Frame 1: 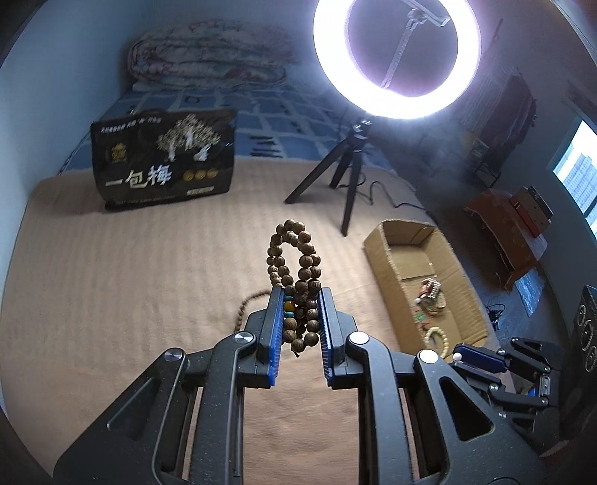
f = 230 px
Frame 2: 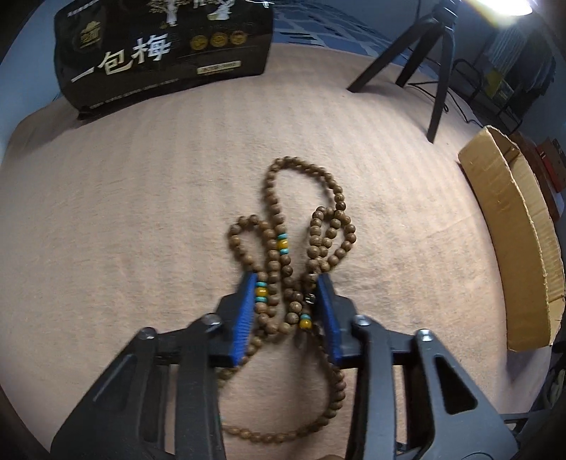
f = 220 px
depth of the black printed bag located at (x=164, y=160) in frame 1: 29 centimeters.
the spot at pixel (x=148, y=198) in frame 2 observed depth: 13 centimeters.
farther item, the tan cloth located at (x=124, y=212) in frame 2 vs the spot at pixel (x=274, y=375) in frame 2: The tan cloth located at (x=124, y=212) in frame 2.
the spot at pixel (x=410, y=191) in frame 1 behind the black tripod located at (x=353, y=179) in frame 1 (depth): 25 centimeters.
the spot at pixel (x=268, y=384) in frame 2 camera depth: 9 centimeters.
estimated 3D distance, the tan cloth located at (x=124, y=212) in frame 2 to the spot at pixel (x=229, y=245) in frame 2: 8 centimeters.
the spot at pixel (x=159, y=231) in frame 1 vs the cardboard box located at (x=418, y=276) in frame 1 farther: The cardboard box located at (x=418, y=276) in frame 1.
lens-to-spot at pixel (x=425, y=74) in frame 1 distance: 24 centimeters.
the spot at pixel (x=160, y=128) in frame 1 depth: 26 centimeters.
